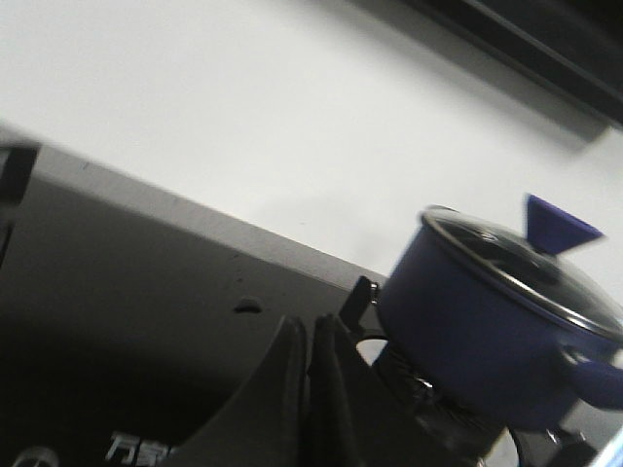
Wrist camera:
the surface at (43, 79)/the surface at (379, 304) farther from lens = surface at (43, 79)
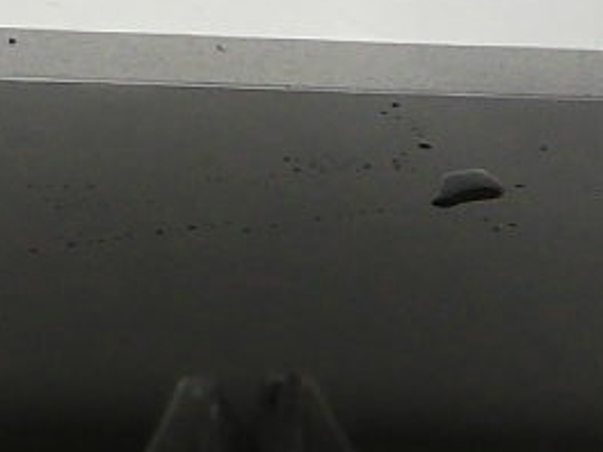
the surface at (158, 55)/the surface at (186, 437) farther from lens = surface at (158, 55)
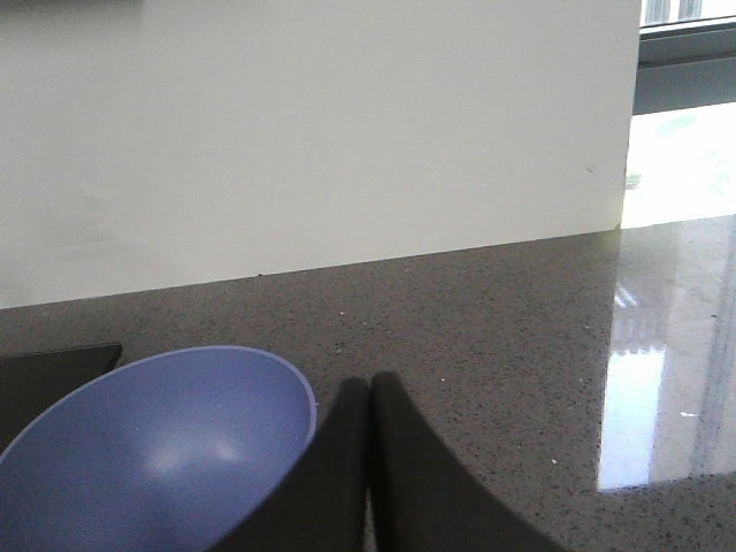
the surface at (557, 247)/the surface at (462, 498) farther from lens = surface at (557, 247)
